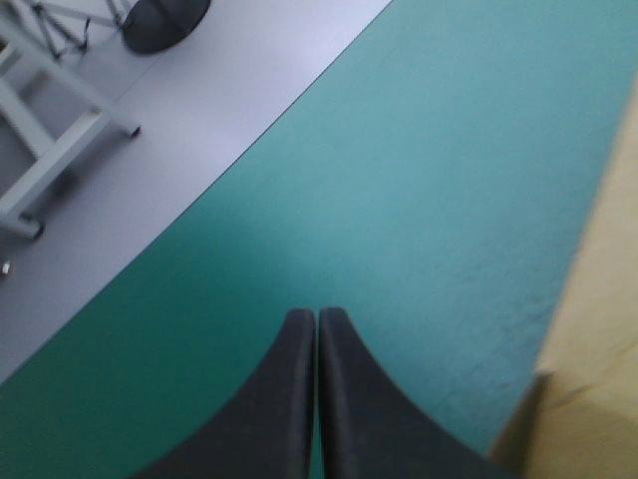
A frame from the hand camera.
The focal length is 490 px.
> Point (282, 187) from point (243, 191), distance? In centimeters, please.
4.8
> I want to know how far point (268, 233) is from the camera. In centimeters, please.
48.4
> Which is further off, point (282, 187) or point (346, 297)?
point (282, 187)
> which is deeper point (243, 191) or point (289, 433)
point (243, 191)
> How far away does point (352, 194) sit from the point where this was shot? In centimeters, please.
46.3
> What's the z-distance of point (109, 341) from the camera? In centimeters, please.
50.5
